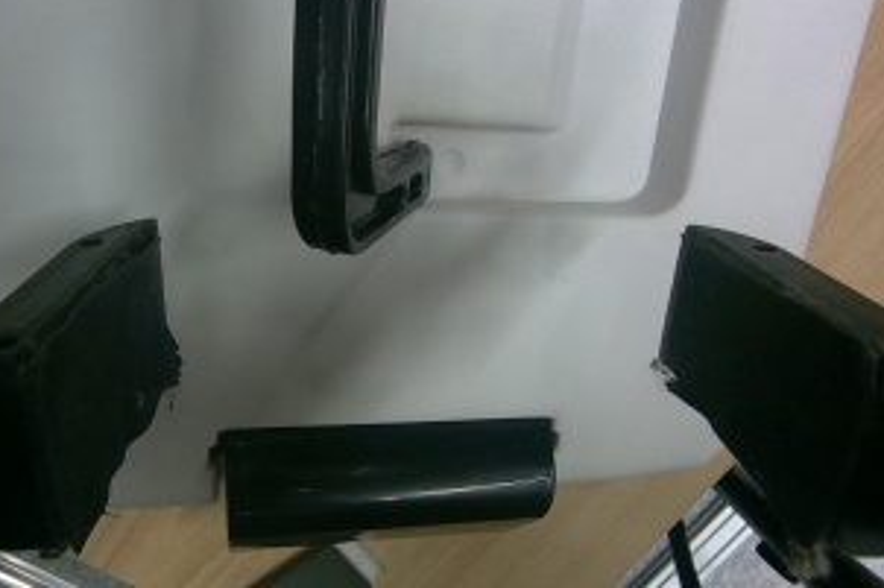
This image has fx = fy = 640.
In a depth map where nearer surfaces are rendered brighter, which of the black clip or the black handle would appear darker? the black clip
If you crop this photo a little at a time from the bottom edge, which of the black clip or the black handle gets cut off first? the black clip
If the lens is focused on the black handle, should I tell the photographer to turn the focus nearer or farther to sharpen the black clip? farther
